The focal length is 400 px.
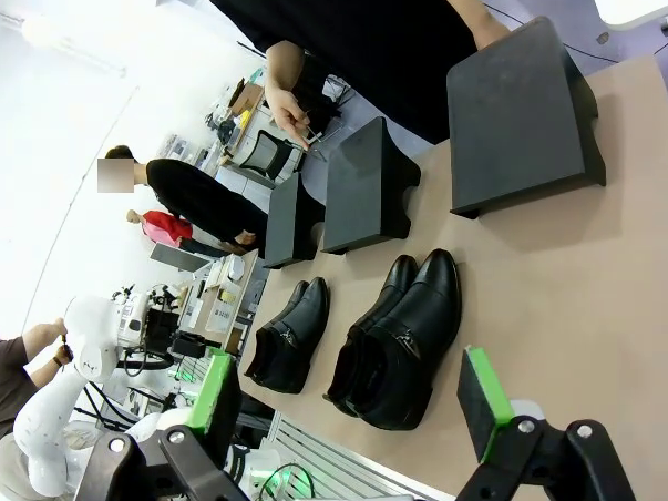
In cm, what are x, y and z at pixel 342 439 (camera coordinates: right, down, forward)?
(1.5, 32.5, 64.2)

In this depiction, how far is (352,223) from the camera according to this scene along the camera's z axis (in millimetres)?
786

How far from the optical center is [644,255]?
1.085 ft

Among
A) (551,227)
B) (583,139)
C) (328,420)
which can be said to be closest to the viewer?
(583,139)

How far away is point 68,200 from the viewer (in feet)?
14.311

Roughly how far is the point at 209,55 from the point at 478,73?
16.835 ft

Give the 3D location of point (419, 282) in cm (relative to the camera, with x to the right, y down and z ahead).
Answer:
(12.3, 4.6, 57.3)

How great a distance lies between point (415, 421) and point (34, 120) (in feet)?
18.886

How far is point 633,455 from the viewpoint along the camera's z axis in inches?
10.21

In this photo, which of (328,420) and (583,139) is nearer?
(583,139)

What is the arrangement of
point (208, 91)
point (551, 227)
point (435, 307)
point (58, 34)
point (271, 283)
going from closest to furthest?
point (551, 227)
point (435, 307)
point (271, 283)
point (58, 34)
point (208, 91)

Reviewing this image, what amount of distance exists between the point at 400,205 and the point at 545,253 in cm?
32.7

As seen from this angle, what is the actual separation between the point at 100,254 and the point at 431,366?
16.883 feet

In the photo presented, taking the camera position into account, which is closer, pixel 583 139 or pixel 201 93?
pixel 583 139

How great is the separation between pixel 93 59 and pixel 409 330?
5.997 metres

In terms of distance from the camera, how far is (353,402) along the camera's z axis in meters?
0.513

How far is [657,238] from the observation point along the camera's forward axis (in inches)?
12.64

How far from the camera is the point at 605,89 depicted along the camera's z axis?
1.434 feet

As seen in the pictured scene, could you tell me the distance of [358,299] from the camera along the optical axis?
79.4cm

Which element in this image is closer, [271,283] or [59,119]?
[271,283]

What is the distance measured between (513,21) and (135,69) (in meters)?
4.945

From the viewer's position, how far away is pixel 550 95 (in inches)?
16.37

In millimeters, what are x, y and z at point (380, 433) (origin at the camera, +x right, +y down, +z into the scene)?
(71, 281, 573)
